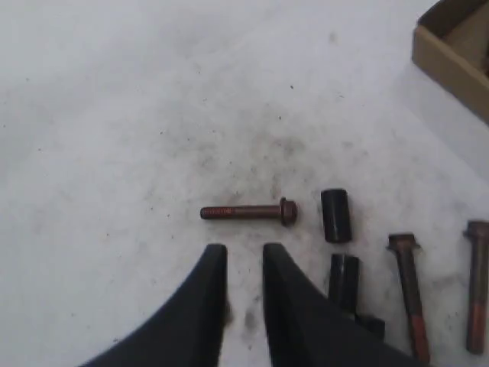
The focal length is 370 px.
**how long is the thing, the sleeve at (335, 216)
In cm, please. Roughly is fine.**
4 centimeters

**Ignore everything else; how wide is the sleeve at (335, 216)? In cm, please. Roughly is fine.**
2 centimeters

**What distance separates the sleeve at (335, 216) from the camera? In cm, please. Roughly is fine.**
27 centimeters

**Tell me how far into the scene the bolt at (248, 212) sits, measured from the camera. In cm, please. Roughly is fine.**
30 centimeters

